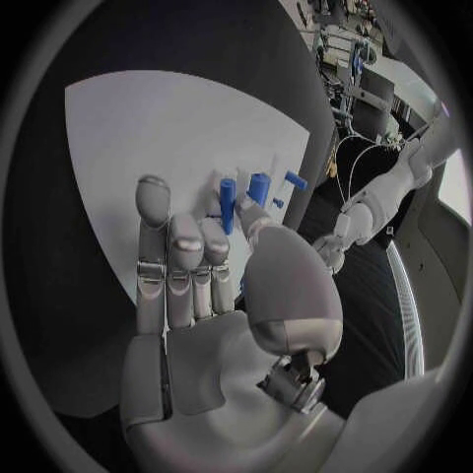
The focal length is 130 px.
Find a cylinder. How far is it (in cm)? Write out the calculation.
Location: (260, 184)
Edges: (249, 186), (268, 191)
Span in pixels = √((268 - 249)² + (191 - 186)²) = 20 px
True span ≈ 2.3 cm
Distance = focal length × true span / span in pixels = 130 × 2.3 / 20 = 14.9 cm
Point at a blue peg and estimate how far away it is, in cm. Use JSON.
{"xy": [227, 198], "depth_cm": 13.0}
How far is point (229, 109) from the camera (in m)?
0.103
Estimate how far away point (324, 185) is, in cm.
242.4
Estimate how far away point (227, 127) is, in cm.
11.1
